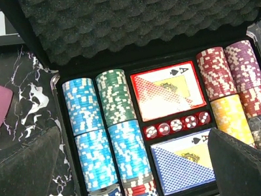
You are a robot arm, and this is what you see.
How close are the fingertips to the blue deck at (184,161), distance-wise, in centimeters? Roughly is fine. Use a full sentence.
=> Right now, the blue deck at (184,161) is 20 cm from the gripper tips.
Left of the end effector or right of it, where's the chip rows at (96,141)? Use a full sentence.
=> The chip rows at (96,141) lies to the gripper's left.
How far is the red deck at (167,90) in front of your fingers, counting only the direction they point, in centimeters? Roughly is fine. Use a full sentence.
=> Along where the gripper points, the separation between its tips and the red deck at (167,90) is 16 cm.
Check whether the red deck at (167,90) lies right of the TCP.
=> yes
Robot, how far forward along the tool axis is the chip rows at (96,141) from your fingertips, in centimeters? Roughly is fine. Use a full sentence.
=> The forward distance from the fingertips along the gripper's pointing direction to the chip rows at (96,141) is 8 cm.
